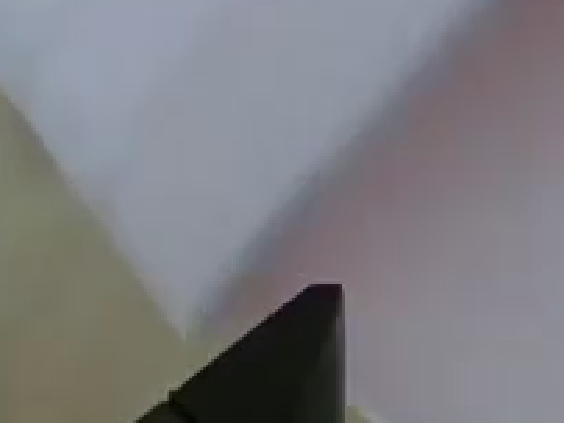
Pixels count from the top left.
In this photo, of point 40,416 and point 240,413, the one closer to the camera is point 240,413.
The distance separating point 326,101 and point 445,4 is roughly 2 centimeters.
Taking point 256,98 as the reference, point 429,137 is farther away by 5 centimeters.
The depth of point 326,101 is 11 centimeters.
Of point 445,4 and point 484,393, the shallower in depth is point 445,4.
